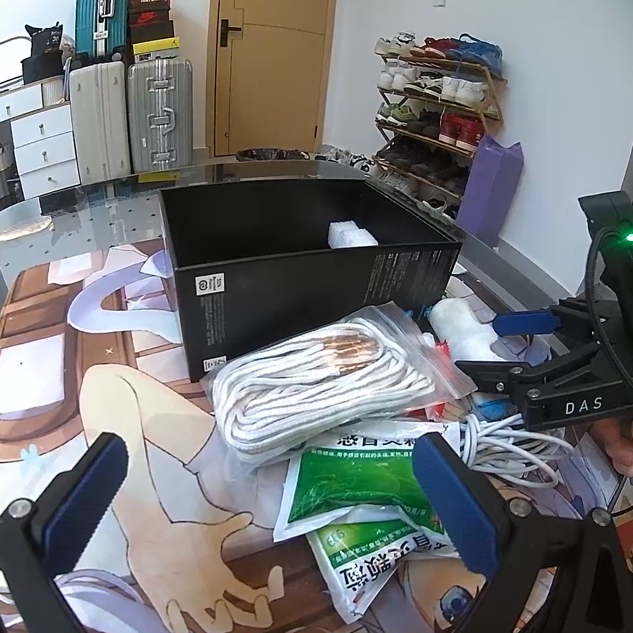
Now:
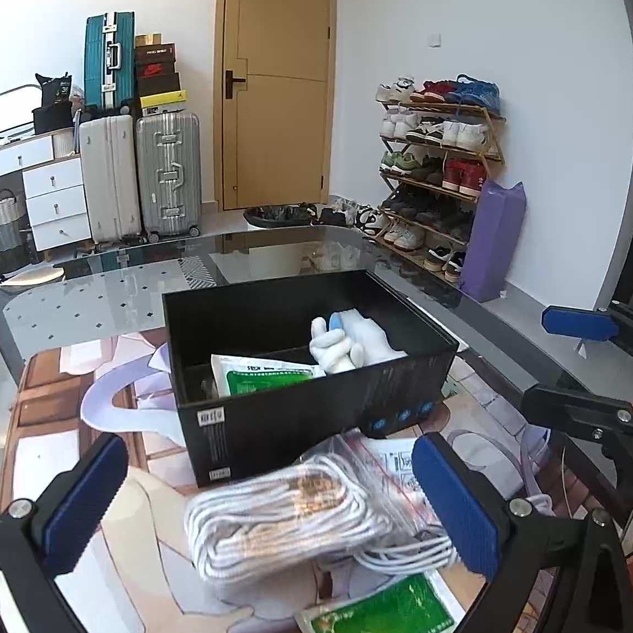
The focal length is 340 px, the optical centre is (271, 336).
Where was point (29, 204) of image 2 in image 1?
[17, 153]
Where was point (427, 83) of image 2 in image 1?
[428, 40]
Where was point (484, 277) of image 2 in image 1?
[477, 231]
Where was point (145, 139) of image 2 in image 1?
[137, 84]
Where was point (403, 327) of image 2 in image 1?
[404, 231]
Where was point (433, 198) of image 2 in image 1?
[429, 151]
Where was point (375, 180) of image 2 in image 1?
[370, 132]
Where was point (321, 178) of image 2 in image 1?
[315, 128]
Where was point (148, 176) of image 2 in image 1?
[139, 121]
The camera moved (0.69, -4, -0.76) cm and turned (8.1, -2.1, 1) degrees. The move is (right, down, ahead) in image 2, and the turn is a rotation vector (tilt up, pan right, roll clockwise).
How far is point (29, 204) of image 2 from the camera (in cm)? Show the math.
Match in image 1: (17, 153)
Lens distortion: too large to triangulate
Estimated depth ≈ 139.9 cm
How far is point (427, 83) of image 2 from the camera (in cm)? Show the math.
Match in image 1: (428, 40)
Lens distortion: too large to triangulate
Estimated depth ≈ 123.9 cm
